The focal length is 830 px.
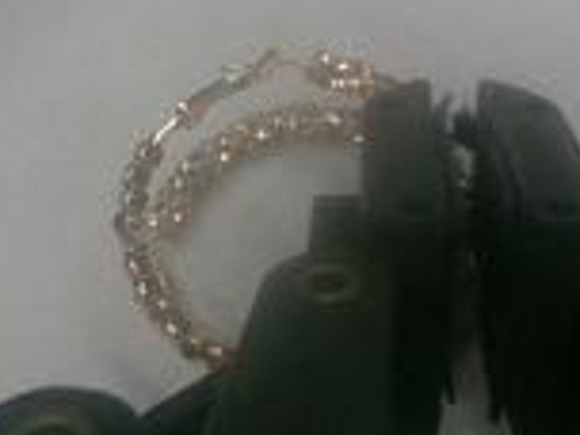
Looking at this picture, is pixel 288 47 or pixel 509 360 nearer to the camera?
pixel 509 360

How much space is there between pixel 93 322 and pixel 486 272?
0.058 meters

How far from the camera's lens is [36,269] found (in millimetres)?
124

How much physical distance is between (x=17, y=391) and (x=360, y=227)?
0.197ft

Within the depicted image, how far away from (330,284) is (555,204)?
0.022 m

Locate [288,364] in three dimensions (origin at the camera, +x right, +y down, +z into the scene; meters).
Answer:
(0.000, 0.011, 0.063)

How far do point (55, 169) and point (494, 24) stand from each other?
0.073 m

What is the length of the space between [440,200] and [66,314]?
63 millimetres

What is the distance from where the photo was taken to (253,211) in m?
0.119

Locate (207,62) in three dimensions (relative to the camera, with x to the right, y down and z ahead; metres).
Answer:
(-0.013, -0.025, 0.136)

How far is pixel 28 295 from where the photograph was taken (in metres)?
0.123

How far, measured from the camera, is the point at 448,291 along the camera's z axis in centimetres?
7.8

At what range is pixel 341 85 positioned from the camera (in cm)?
12.5

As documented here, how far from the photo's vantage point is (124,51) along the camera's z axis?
14.0 cm

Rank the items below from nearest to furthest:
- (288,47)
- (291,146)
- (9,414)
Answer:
(9,414) → (291,146) → (288,47)

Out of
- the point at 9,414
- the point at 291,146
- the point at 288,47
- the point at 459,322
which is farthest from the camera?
the point at 288,47

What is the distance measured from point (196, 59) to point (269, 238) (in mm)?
36

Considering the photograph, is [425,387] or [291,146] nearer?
[425,387]

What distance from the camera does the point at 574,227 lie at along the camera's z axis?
7.2 centimetres

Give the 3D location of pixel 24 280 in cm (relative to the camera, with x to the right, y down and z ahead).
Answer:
(-3.7, 0.8, 12.4)

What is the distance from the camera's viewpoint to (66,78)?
14.0cm

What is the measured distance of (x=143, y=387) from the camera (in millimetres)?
107
